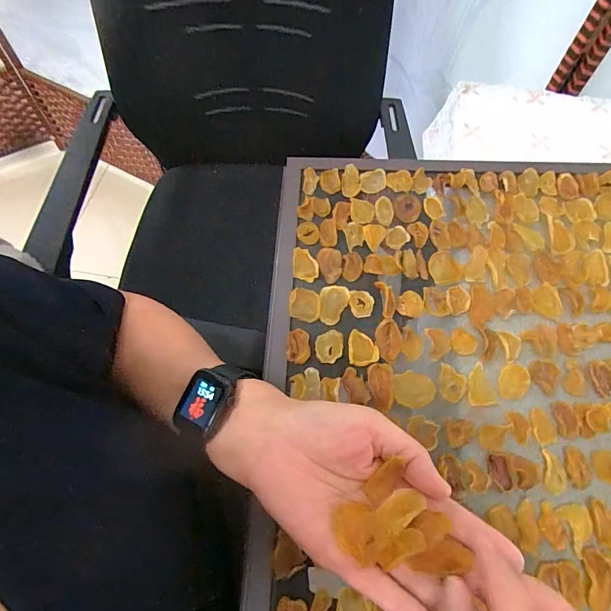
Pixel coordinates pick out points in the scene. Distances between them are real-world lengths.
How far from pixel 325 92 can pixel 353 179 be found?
488mm

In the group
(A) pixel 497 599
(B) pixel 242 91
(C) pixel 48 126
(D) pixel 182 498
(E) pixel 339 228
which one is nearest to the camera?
(A) pixel 497 599

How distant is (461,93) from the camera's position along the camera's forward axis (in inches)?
21.69

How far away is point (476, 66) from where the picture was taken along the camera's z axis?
770 mm

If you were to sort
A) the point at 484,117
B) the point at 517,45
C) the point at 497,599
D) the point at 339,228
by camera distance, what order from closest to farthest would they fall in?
the point at 497,599, the point at 339,228, the point at 484,117, the point at 517,45

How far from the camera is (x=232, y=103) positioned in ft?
2.803

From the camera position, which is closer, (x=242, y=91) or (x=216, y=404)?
(x=216, y=404)

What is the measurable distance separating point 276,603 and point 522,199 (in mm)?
424

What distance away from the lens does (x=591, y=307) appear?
0.380 m

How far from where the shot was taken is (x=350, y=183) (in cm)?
44.2

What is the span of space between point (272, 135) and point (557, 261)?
0.717 meters

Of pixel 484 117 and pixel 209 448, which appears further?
pixel 484 117

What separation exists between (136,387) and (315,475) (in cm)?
14.5

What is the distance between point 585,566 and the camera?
289 millimetres

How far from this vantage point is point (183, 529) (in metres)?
0.332

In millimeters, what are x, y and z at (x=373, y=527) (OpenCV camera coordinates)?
(39, 127, 235)

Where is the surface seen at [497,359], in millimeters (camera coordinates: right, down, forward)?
(168, 48, 359)

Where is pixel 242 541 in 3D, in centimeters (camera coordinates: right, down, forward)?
(-5.2, 19.5, 33.9)

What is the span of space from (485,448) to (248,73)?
0.754 m

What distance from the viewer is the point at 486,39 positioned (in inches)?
28.66

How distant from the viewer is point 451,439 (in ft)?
1.082

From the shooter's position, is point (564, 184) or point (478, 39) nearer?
point (564, 184)

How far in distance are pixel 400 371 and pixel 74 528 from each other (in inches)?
11.13
